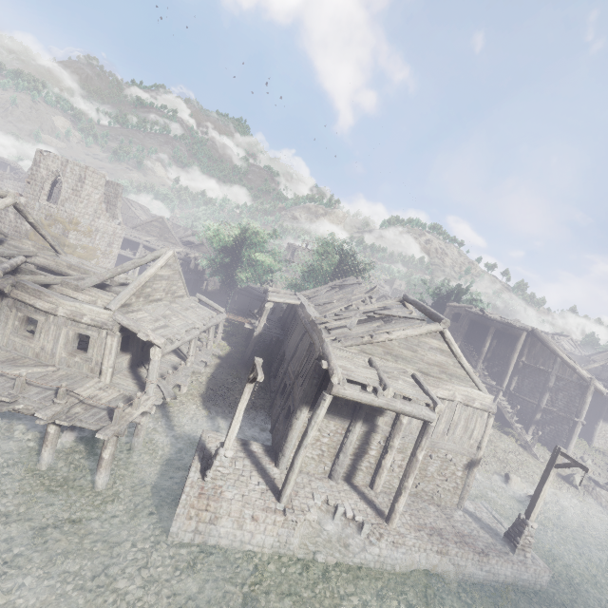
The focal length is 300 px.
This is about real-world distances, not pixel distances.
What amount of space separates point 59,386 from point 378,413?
12896 mm

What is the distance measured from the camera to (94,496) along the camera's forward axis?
35.4ft

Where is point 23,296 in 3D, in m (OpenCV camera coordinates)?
(-12.04, -0.31, 13.04)

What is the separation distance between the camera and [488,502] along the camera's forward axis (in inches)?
692

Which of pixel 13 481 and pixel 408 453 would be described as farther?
pixel 408 453

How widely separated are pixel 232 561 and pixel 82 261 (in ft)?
69.9

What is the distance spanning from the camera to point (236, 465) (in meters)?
12.4

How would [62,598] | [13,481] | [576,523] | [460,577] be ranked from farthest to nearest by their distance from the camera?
[576,523] → [460,577] → [13,481] → [62,598]

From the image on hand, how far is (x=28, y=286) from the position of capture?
13078 mm

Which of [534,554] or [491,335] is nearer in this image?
[534,554]

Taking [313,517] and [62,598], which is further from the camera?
[313,517]

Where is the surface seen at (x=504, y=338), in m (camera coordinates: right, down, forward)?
(18.76, 3.24, 28.39)

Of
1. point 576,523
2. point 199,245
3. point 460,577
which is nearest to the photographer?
point 460,577

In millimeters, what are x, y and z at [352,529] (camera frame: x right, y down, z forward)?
(1935, 8924, 12023)

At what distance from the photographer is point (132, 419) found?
11695 mm

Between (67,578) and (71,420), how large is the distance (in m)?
4.53

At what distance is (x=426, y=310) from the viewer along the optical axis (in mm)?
14969

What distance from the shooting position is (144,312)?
1530 cm

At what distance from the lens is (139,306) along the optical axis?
50.1 feet

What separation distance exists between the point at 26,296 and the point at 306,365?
1261 centimetres

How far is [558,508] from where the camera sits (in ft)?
61.4

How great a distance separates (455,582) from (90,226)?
35863 mm

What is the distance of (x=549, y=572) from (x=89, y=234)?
128 ft
